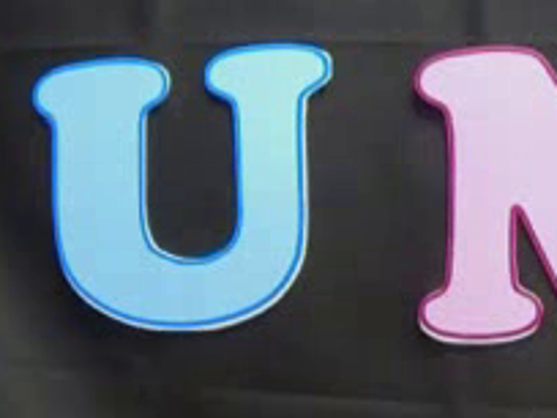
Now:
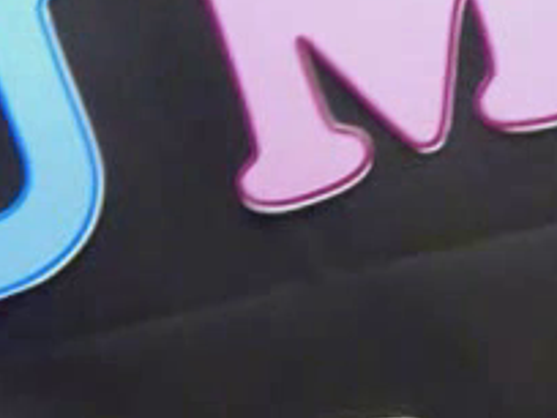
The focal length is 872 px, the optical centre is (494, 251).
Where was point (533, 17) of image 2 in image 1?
out of view
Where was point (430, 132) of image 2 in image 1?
out of view
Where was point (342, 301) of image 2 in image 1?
out of view
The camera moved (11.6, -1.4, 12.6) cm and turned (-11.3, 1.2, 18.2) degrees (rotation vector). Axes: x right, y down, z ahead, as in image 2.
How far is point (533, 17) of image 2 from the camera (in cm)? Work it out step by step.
Same point in image 1: out of view, so can't triangulate
Depth: about 66.4 cm
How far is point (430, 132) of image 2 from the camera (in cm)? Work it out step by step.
Same point in image 1: out of view, so can't triangulate
Depth: about 68.5 cm
